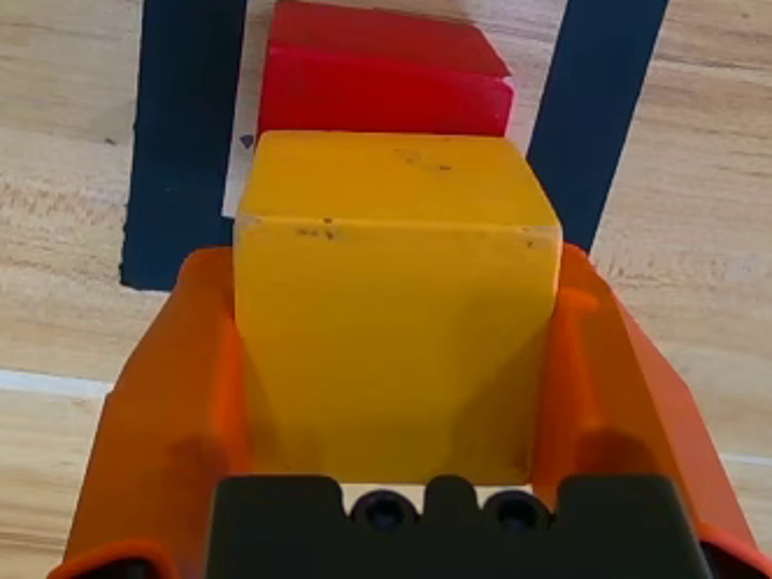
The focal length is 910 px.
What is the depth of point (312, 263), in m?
0.112
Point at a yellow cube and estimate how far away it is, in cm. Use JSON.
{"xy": [398, 280], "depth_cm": 11.3}
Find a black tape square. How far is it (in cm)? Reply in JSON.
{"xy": [203, 45], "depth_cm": 18.1}
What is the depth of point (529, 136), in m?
0.191
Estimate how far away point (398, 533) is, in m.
0.076
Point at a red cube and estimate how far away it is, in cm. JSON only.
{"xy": [382, 68], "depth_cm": 14.3}
